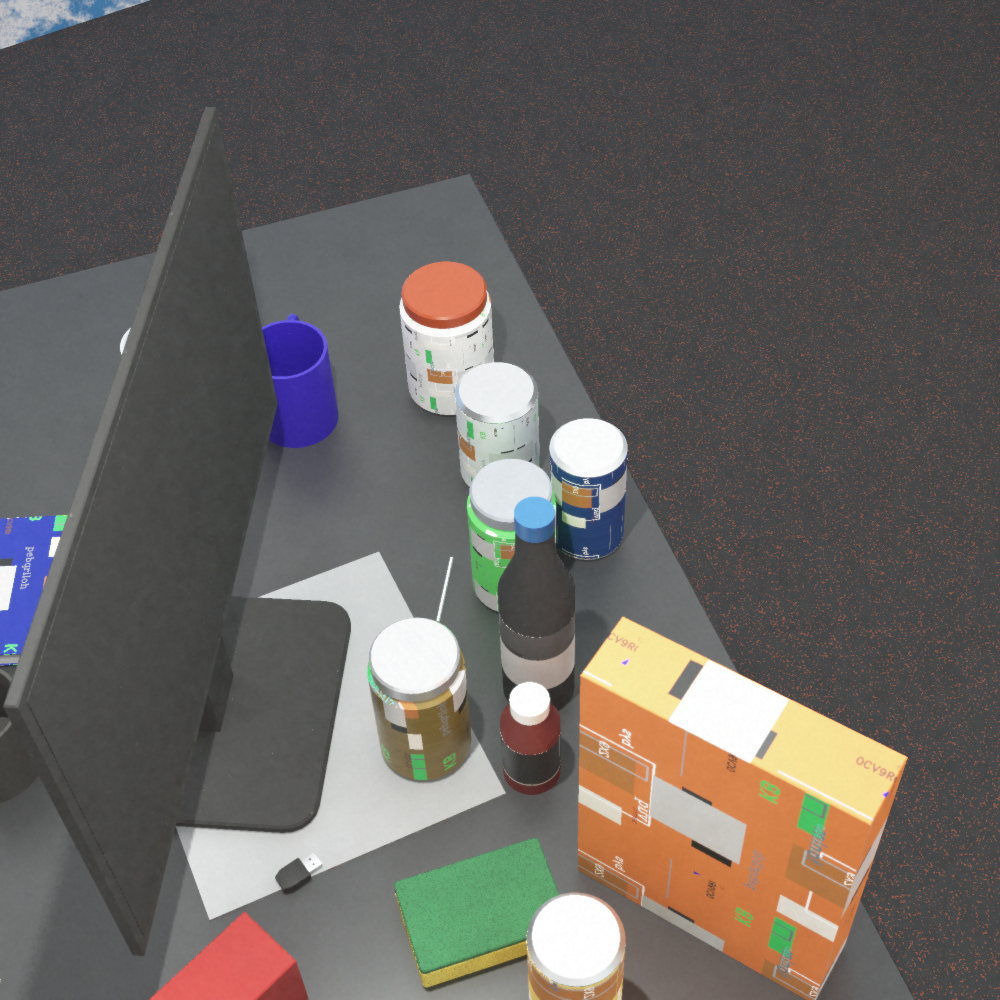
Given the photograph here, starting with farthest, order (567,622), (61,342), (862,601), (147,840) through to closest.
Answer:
(862,601) → (61,342) → (567,622) → (147,840)

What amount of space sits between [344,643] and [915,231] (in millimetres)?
2084

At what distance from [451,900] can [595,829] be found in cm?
12.2

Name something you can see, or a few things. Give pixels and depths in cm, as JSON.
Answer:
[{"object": "bottle", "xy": [537, 607], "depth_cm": 117.2}, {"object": "jar", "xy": [420, 698], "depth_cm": 115.3}]

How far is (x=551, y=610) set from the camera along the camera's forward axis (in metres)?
1.18

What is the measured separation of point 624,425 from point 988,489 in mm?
630

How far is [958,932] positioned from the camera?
2.14 metres

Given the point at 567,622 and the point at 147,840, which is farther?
the point at 567,622

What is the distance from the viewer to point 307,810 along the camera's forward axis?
122.2 centimetres

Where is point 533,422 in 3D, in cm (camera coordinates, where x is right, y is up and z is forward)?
(3.0, 6.9, 137.9)

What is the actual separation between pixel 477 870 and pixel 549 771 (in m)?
0.10

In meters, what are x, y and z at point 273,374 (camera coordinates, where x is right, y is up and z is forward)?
(-0.219, 0.121, 1.499)

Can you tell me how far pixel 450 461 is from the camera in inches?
57.70

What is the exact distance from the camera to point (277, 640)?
4.351 feet

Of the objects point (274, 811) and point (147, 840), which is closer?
point (147, 840)

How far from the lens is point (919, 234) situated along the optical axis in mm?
3053

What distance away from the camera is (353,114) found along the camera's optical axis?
335.7cm

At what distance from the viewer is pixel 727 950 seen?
44.99 inches
